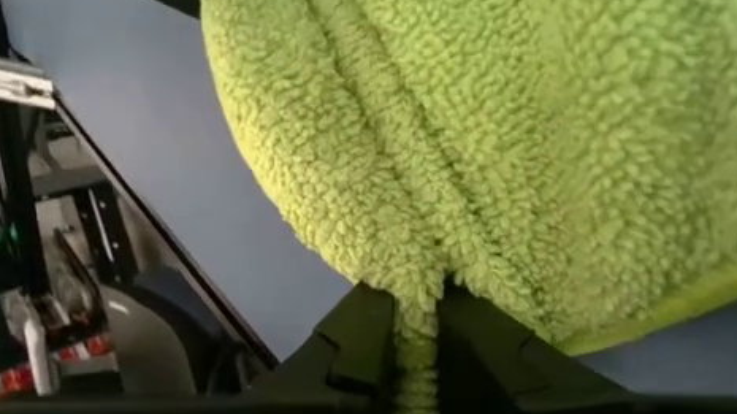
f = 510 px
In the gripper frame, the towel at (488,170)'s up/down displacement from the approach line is 1.0 in up.
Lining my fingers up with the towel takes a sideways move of 0.6 in to the right.
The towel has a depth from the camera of 4.0 in.
